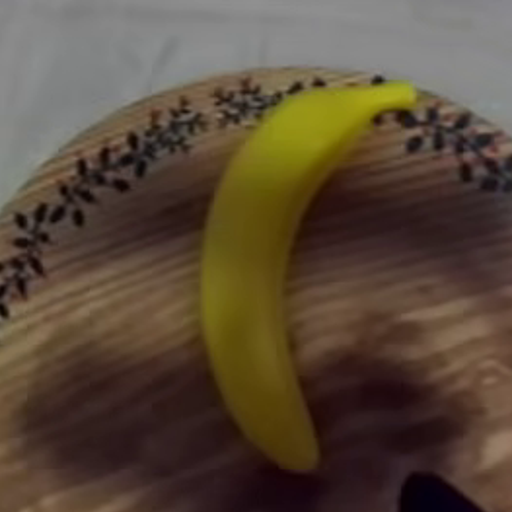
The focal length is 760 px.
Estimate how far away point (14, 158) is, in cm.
32.3
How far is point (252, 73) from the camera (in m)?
0.293
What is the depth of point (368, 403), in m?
0.283
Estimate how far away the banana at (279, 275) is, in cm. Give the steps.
Physical size ≈ 12.7 cm
Opposite edges: (239, 426), (329, 90)
Apparent size = √((329 - 239)² + (426 - 90)²) = 348 px
Depth = focal length · physical size / apparent size = 760 · 12.7 / 348 = 27.7 cm
